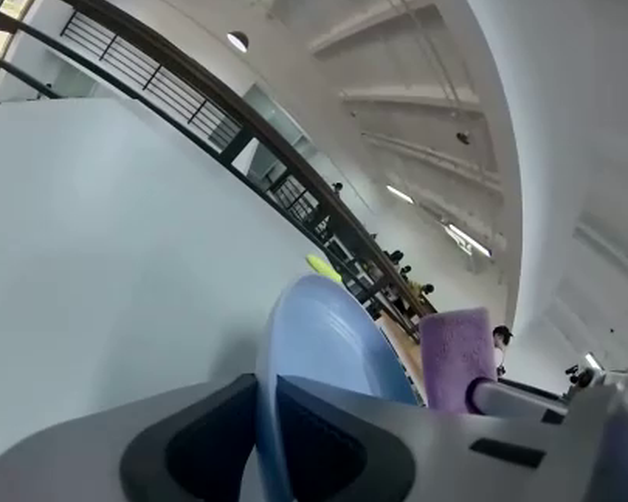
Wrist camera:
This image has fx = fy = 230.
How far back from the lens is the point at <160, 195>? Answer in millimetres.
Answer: 297 millimetres, roughly.
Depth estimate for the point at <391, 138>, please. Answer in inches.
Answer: It's about 222.9 inches away.
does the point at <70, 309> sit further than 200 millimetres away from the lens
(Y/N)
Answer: N
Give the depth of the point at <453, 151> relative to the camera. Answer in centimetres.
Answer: Depth: 422.3 centimetres.
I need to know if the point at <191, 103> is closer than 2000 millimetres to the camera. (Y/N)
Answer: N
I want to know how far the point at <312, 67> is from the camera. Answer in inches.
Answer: Roughly 208.5 inches.
